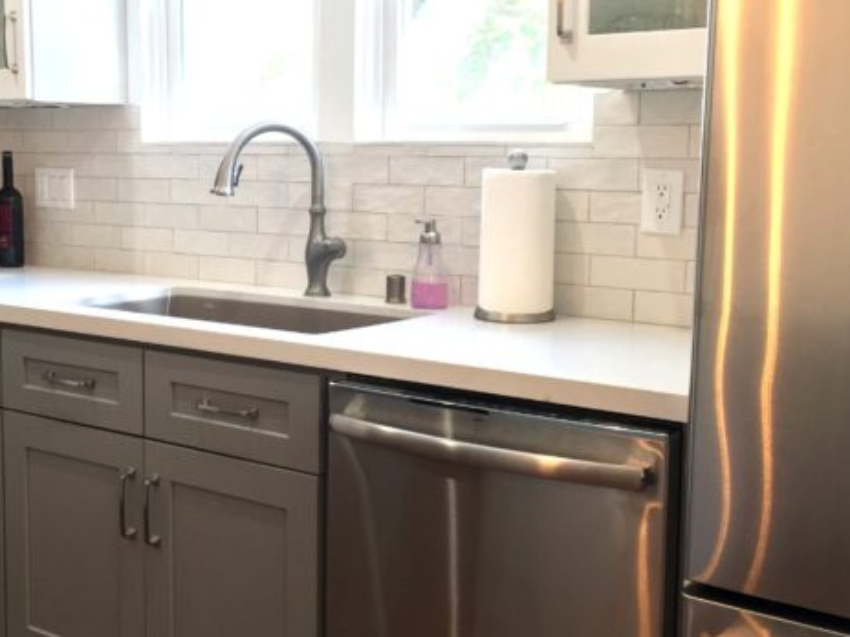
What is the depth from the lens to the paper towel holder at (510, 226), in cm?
241.2
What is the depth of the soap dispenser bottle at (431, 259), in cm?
267.8
